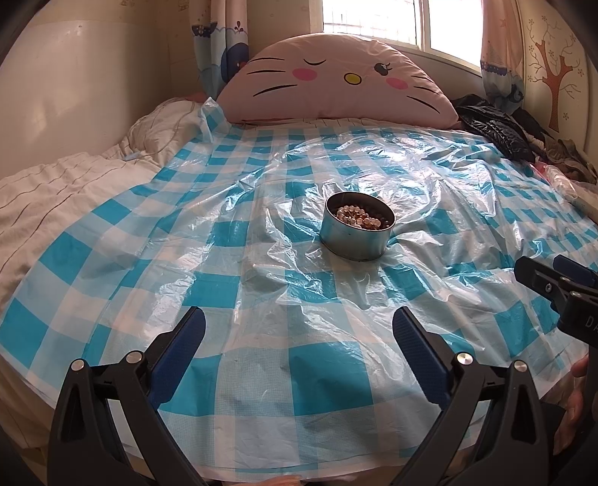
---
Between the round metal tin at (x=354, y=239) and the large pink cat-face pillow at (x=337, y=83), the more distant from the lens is the large pink cat-face pillow.
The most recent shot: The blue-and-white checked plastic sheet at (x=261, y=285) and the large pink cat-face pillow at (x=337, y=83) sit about 89.2 centimeters from each other.
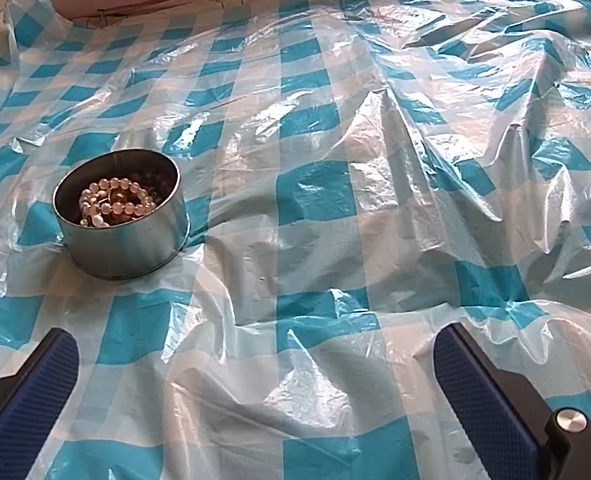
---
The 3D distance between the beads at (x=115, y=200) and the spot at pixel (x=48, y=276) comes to 7.7 centimeters.
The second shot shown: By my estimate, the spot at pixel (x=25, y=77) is 61.7 centimeters from the camera.
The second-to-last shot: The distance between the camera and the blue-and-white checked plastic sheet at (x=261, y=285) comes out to 24.1 centimeters.
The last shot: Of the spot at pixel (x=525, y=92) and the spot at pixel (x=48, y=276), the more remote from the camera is the spot at pixel (x=525, y=92).
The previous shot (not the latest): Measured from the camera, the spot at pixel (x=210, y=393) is 13.7 centimeters away.
